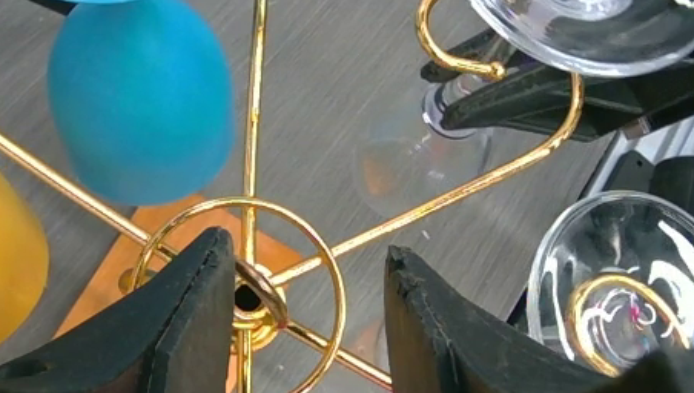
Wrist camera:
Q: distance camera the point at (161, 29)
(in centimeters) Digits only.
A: 24.0
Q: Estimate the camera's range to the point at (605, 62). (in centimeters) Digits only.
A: 14.3
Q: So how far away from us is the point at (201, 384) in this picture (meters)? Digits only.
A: 0.100
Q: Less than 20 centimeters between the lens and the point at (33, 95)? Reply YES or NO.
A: NO.
